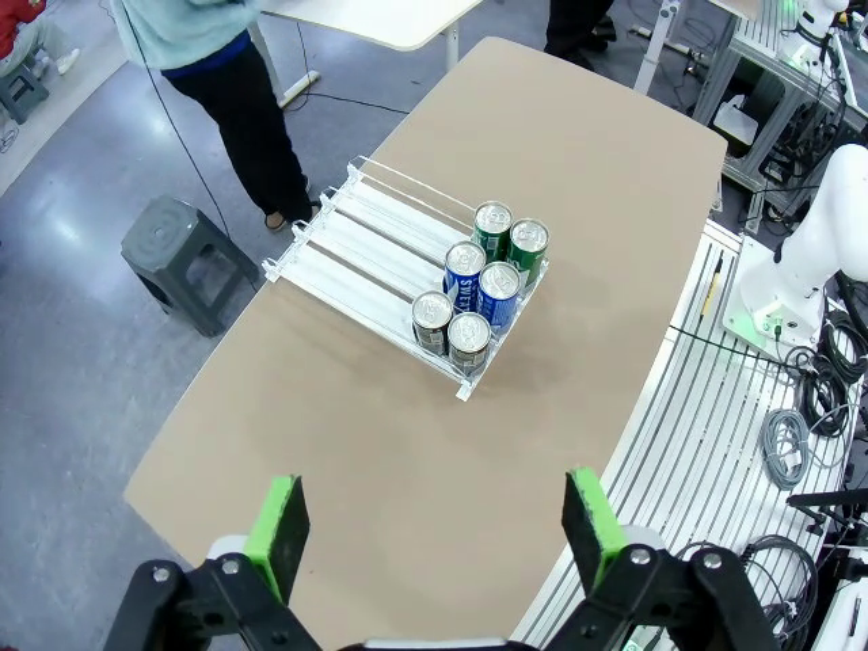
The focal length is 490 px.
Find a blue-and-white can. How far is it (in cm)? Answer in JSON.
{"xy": [465, 258], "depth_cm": 60.6}
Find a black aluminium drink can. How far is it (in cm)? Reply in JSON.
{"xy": [431, 305], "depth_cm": 60.2}
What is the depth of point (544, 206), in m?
0.800
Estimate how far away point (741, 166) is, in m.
1.737
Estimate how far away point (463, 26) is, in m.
2.337
